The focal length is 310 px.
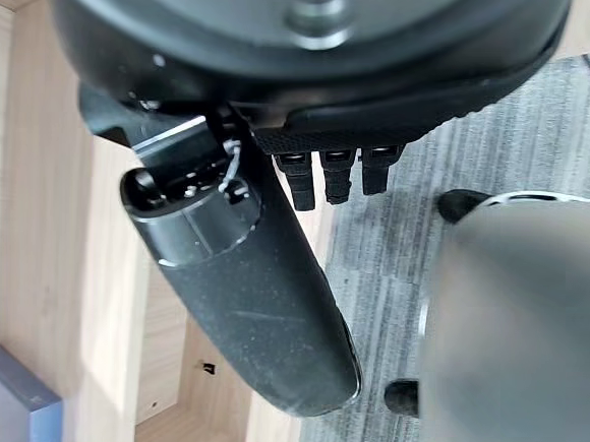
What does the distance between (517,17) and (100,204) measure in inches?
14.66

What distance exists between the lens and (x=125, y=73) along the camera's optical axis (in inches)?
1.95

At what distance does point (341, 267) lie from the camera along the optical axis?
2.270ft

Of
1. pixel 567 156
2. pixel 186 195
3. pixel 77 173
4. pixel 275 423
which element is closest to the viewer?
pixel 186 195

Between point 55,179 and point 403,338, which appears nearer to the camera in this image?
point 55,179

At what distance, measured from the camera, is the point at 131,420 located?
1.044ft

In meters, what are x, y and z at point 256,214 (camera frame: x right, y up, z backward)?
(-0.008, 0.001, -0.063)

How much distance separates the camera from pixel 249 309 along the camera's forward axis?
69 millimetres

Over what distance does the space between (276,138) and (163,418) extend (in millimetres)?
800

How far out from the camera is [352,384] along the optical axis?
0.090m

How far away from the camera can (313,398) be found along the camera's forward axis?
0.086m

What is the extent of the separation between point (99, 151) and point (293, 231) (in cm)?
34.6

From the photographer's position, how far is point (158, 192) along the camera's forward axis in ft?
0.209

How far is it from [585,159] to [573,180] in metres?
0.037

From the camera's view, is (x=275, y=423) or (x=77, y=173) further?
(x=275, y=423)

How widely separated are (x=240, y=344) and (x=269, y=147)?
4.7 centimetres

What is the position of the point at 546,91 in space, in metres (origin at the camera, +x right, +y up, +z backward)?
(0.424, 0.217, -0.518)

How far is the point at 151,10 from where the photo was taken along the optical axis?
0.042 metres

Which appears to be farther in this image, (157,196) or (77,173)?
(77,173)

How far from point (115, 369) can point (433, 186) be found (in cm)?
57.9

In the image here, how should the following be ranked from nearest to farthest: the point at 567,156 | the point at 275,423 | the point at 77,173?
the point at 77,173 → the point at 567,156 → the point at 275,423

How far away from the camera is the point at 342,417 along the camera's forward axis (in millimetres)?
679

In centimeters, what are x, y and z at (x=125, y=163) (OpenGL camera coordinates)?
(-16.8, 5.7, -31.6)
